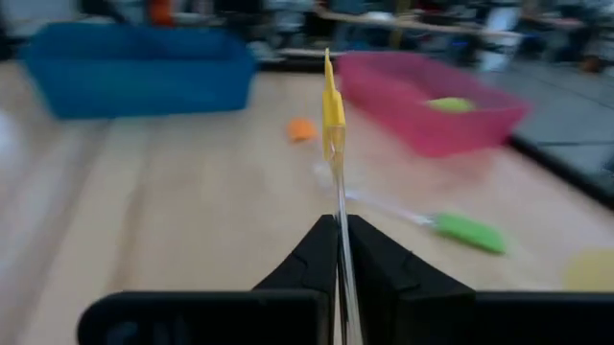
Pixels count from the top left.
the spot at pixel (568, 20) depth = 4172 millimetres
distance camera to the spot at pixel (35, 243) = 216 millimetres
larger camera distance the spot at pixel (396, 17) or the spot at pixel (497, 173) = the spot at pixel (396, 17)
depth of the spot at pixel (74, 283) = 196 millimetres
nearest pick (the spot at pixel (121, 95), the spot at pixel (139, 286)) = the spot at pixel (139, 286)
